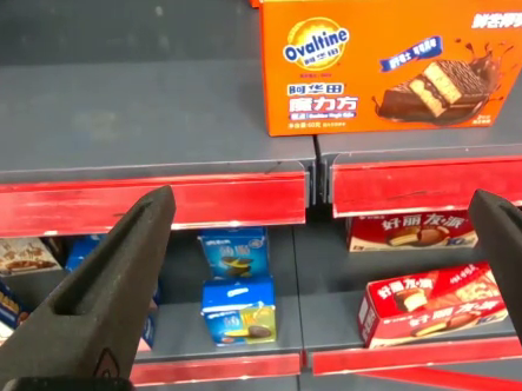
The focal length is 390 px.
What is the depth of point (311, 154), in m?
0.30
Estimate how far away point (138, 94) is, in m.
0.33
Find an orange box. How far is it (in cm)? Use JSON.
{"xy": [405, 65], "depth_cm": 26.2}
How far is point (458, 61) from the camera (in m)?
0.26
